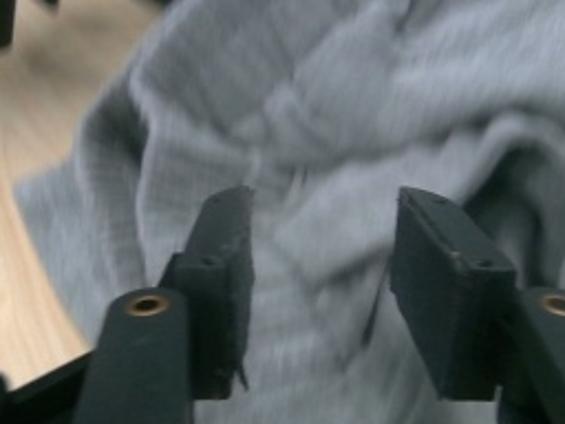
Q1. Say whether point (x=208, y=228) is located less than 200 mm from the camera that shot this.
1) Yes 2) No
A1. 1) Yes

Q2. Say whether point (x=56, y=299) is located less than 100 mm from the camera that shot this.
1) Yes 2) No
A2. 2) No

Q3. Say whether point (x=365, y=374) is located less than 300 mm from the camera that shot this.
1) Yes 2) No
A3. 1) Yes

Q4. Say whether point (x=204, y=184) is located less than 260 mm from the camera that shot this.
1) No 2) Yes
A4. 2) Yes

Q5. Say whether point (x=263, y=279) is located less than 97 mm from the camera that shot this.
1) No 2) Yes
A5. 1) No

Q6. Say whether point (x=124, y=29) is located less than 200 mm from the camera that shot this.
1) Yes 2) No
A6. 2) No

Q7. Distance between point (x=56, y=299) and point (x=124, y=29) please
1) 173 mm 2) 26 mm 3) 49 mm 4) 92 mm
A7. 1) 173 mm

